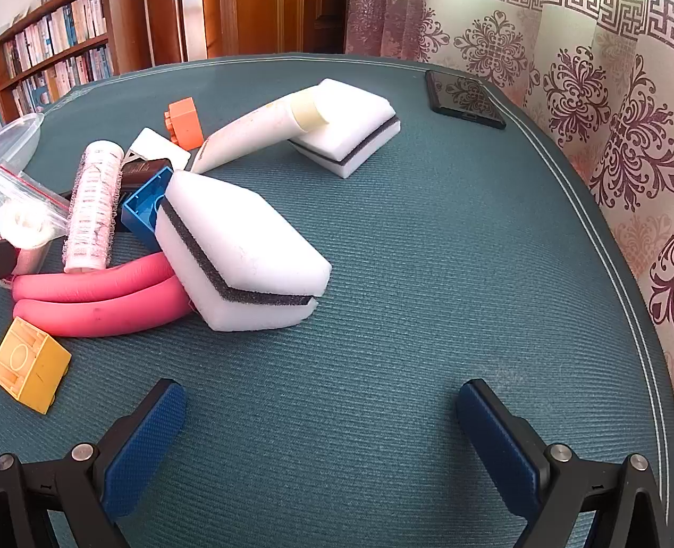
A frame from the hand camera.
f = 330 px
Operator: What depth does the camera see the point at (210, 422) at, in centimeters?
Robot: I'd estimate 10.0 centimeters.
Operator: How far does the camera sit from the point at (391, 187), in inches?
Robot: 7.4 inches from the camera.
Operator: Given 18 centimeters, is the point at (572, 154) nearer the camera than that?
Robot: No
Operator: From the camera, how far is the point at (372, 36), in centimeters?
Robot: The point at (372, 36) sits about 51.9 centimeters away.
